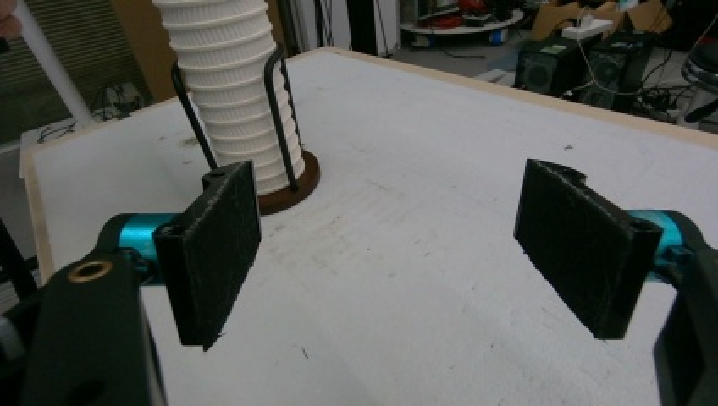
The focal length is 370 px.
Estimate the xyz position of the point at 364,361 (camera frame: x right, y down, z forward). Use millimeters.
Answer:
(3, 93, 214)

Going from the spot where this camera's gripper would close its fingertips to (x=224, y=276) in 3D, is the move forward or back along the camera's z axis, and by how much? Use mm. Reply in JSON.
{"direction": "back", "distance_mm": 29}

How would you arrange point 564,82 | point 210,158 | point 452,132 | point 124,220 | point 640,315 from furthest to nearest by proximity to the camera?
1. point 564,82
2. point 452,132
3. point 210,158
4. point 640,315
5. point 124,220

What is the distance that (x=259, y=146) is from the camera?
311mm

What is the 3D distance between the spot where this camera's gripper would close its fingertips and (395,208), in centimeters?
20.9

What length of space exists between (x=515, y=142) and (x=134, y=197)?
1.328 feet

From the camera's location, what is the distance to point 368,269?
269 mm

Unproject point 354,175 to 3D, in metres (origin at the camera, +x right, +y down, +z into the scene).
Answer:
(-0.004, -0.027, 0.371)

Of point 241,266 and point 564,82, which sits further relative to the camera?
point 564,82

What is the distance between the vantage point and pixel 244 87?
281 mm

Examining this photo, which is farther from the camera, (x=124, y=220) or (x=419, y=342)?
(x=419, y=342)

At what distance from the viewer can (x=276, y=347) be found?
227mm

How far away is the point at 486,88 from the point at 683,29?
2383 mm

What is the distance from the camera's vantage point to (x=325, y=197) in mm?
344

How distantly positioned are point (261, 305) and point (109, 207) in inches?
9.16

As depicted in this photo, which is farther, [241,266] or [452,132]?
[452,132]

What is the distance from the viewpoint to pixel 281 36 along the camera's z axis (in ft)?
6.464

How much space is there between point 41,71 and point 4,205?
85.2cm

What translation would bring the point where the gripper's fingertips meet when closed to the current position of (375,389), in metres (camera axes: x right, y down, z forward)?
(0.000, 0.096, 0.088)

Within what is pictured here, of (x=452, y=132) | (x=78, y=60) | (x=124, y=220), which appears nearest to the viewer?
(x=124, y=220)

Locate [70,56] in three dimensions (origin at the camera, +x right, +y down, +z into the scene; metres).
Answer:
(-1.599, -0.807, 2.020)

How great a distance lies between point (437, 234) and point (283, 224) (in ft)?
0.430

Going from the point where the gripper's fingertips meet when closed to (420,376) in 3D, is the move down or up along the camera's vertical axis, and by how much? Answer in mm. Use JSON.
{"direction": "down", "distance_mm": 90}

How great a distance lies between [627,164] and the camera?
0.338 meters

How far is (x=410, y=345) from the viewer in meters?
0.219

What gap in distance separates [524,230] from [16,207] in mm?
2216

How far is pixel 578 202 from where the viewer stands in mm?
80
